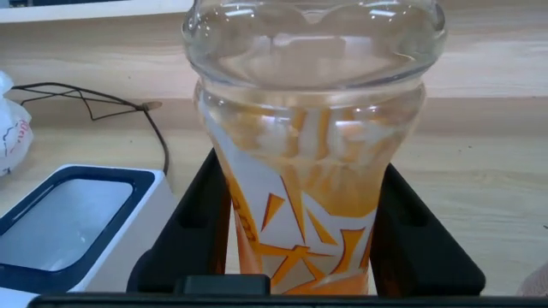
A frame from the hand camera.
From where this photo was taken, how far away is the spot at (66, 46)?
52.6 cm
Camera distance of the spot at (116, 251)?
15.5 cm
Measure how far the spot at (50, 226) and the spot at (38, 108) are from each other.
51.6 cm
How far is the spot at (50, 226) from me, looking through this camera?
17.1 cm
